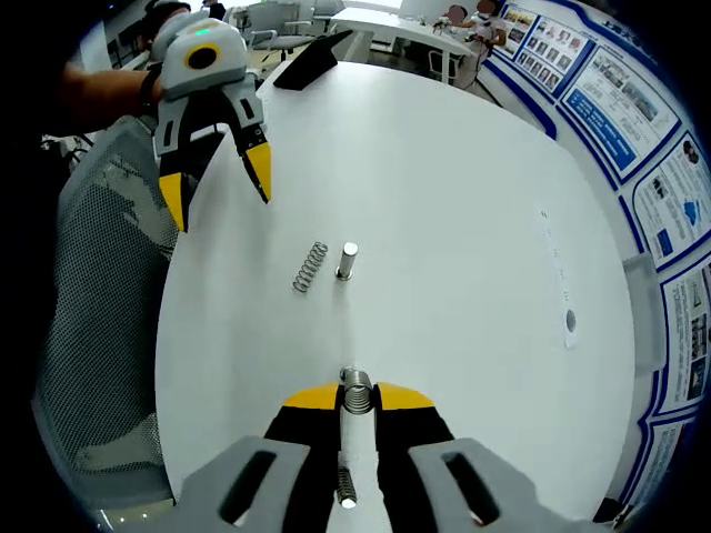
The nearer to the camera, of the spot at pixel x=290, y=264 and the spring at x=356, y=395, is the spring at x=356, y=395.
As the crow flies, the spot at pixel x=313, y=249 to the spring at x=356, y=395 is 16.2cm.
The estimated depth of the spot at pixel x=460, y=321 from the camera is 24.2cm.
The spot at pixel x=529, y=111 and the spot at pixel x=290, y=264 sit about 312.2cm from each other.
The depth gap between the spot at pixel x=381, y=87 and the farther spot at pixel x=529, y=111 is 126.4cm.
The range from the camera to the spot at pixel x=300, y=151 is 29.0cm.
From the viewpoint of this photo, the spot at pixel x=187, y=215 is 14.1cm away.
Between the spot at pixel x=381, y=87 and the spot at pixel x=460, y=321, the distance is 50.7cm.
